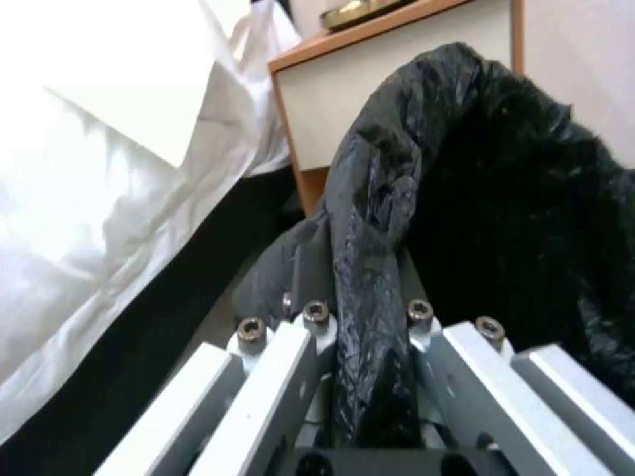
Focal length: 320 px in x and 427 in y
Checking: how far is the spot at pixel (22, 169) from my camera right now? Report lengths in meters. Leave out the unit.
0.29
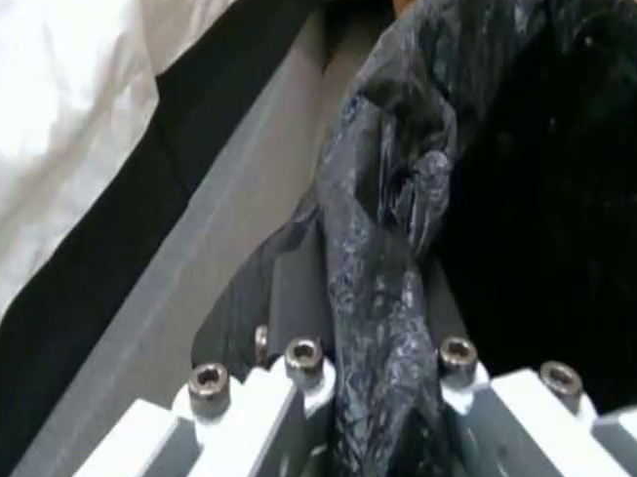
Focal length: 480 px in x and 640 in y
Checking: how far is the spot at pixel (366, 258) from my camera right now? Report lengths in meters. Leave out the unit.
0.11
